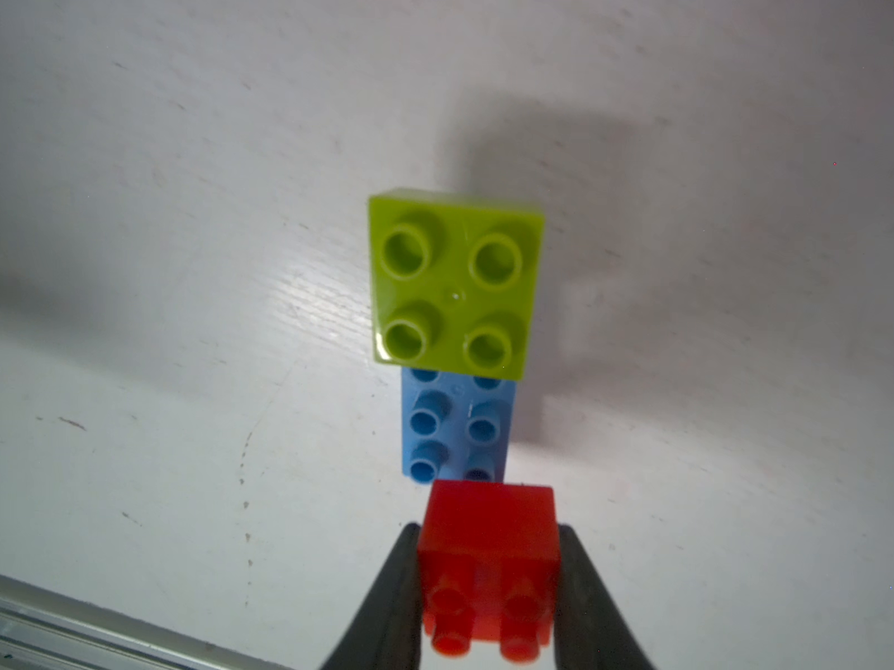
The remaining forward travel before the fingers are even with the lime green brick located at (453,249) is 0.6 centimetres.
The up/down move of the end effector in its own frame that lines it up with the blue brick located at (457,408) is 2.8 centimetres up.
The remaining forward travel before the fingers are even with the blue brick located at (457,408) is 1.8 centimetres.
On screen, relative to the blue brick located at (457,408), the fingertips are lower.
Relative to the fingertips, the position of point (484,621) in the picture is lower.
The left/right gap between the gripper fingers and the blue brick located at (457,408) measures 0.6 centimetres left.
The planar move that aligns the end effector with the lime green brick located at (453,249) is 0.5 centimetres left and 7.0 centimetres up.
